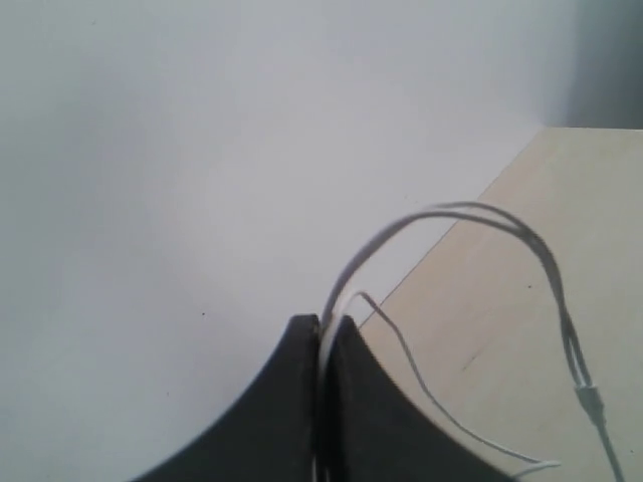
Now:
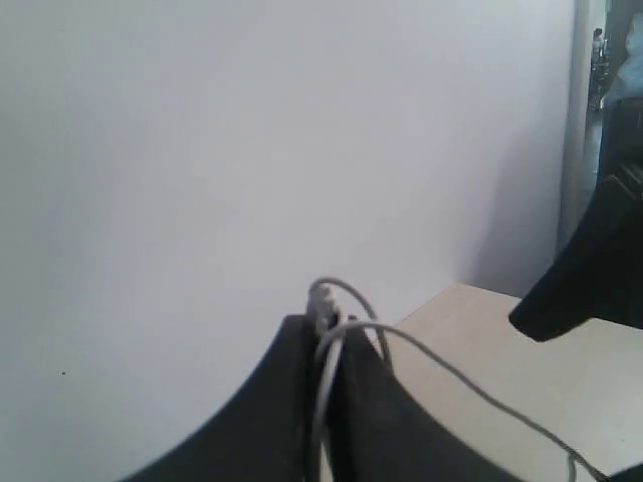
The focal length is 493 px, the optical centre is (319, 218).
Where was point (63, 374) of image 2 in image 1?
[202, 313]
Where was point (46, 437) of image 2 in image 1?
[205, 361]
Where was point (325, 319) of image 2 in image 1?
on the gripper
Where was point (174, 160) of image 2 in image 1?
[232, 107]
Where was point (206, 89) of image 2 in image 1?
[240, 26]
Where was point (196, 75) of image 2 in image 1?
[226, 15]
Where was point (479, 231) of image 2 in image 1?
[565, 64]
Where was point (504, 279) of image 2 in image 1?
[602, 106]
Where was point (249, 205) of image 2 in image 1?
[313, 124]
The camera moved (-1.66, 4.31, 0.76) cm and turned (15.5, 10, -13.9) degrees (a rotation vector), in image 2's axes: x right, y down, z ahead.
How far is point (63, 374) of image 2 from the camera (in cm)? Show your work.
Match in image 1: (202, 313)
Lens distortion: small
Corrected for the turn = (202, 313) rotated by (-15.5, -10, 13.9) degrees = (50, 425)
Shift in y = 425 − 374 = 51 px
Pixels from centre = 425 − 218 = 207 px
Depth = (focal length × move down − pixels from centre × move ahead) ÷ shift = (493 × 4.31 − 207 × 0.76) ÷ 51 = (2124.83 − 157.32) ÷ 51 = 1967.51 ÷ 51 = 38.6 cm
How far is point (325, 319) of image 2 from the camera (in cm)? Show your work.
Match in image 1: it moves with the camera, so can't triangulate
Depth ≈ 11.1 cm
